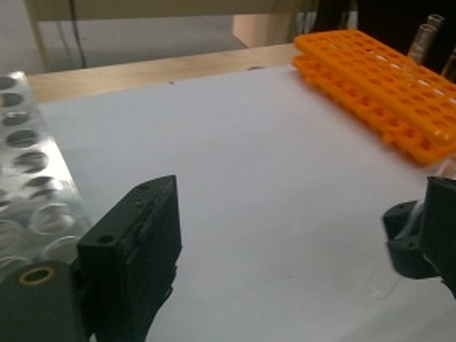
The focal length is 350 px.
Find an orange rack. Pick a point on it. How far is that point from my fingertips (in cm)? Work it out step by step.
Where the fingertips would meet: at (294, 216), depth ~ 11.4 cm
Orange rack: at (429, 118), depth ~ 35.3 cm
Forward = object depth - fingertip depth = 35.3 - 11.4 = 23.9 cm
Right of the fingertips ~ 15.8 cm
Down from the fingertips ~ -8.4 cm
Distance = sqrt(forward**2 + right**2 + down**2) = sqrt(23.9**2 + 15.8**2 + (-8.4)**2) = 29.9 cm
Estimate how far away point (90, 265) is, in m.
0.071
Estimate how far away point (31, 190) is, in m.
0.178
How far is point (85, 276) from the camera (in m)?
0.073
